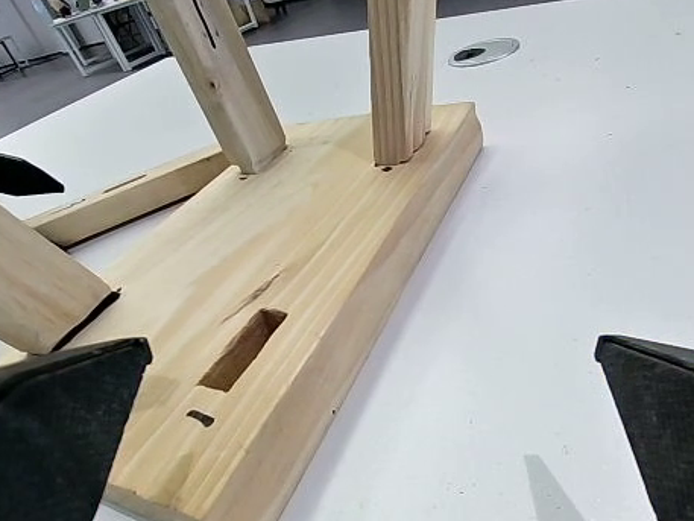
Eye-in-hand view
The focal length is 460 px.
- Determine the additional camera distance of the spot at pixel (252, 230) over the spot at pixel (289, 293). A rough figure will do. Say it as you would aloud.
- six centimetres
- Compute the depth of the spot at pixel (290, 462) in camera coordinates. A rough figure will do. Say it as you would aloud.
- thirteen centimetres
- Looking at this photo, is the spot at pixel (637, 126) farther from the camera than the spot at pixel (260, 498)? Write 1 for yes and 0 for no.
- 1
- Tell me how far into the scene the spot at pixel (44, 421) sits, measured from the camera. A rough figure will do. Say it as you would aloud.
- seven centimetres
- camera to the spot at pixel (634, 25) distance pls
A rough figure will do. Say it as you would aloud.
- thirty-five centimetres
